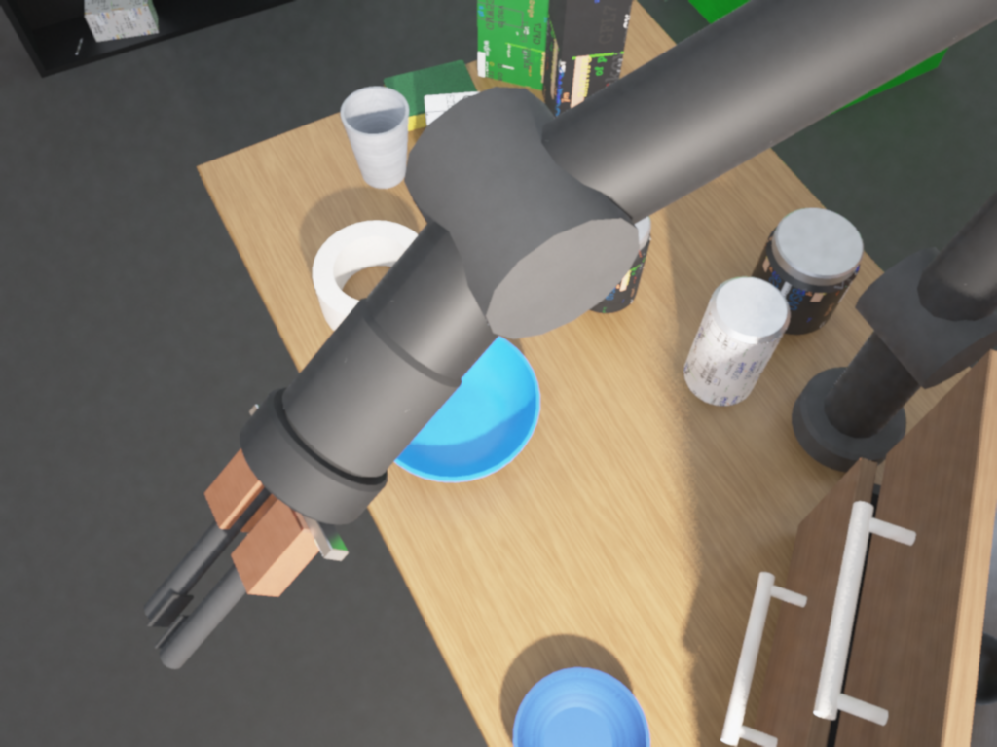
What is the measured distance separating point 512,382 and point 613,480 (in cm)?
12.8

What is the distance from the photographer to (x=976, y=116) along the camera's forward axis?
7.411 feet

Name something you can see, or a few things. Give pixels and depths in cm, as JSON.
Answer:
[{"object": "cup", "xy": [382, 149], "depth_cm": 89.1}, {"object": "jar", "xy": [811, 265], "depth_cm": 79.1}]

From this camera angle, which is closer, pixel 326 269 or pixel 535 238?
pixel 535 238

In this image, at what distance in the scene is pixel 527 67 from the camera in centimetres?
100.1

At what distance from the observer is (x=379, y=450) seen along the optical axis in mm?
385

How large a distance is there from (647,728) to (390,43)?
207.7cm

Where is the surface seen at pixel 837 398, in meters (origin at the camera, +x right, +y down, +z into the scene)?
(0.290, 0.021, 0.765)

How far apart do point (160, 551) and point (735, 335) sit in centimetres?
133.0

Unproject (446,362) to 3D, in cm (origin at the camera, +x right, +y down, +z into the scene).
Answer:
(-2.2, -0.5, 37.3)

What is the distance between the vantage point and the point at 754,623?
0.65 metres

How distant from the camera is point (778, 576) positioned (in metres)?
0.76

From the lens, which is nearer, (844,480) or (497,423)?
(844,480)

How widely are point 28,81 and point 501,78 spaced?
178.2 cm

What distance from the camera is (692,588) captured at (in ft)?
2.47

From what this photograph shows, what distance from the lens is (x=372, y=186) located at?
954mm

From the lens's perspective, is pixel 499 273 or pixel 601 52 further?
pixel 601 52

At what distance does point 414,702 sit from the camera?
1573 millimetres
